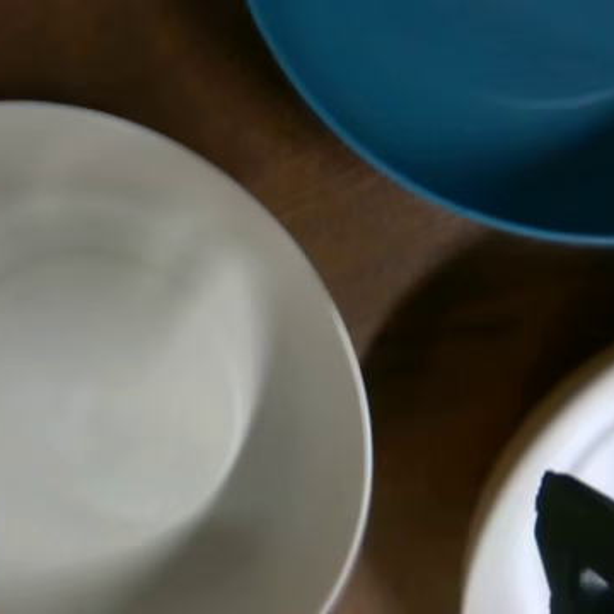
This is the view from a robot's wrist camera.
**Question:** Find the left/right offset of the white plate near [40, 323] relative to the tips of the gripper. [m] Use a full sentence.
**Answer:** Measured sideways from the fingers, the position of the white plate near [40, 323] is 0.080 metres to the left.

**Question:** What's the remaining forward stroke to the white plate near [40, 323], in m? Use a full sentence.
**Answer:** Along the tool axis, the white plate near [40, 323] sits beyond the tool tip by 0.119 metres.

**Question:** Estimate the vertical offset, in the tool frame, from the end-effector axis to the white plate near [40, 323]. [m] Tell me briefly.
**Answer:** Move 0.024 metres down.

